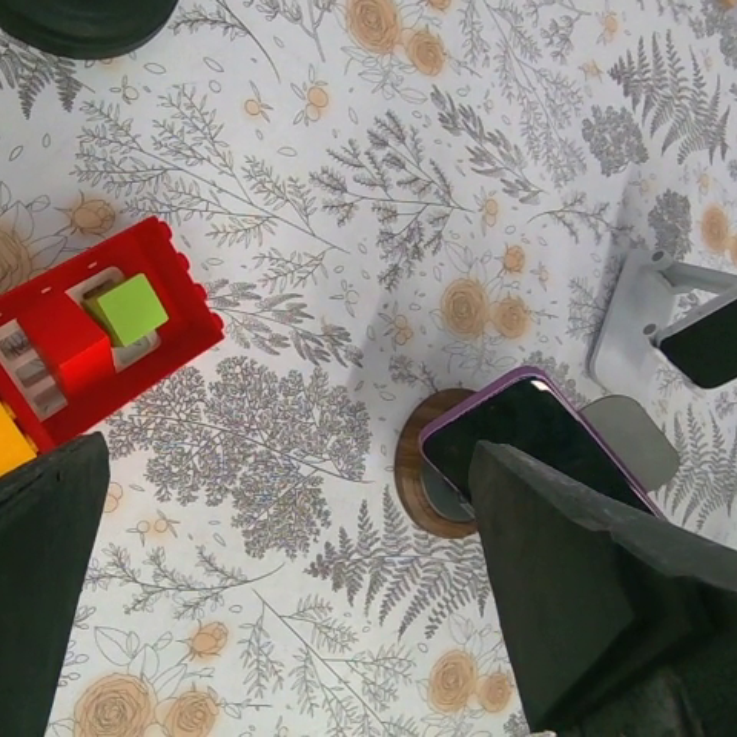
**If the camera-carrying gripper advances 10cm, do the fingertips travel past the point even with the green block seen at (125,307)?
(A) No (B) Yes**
(A)

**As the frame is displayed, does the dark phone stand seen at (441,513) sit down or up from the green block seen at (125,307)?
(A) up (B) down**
(B)

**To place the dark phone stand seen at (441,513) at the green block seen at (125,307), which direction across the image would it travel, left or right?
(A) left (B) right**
(A)

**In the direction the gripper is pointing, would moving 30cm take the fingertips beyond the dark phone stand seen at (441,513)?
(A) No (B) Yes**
(B)

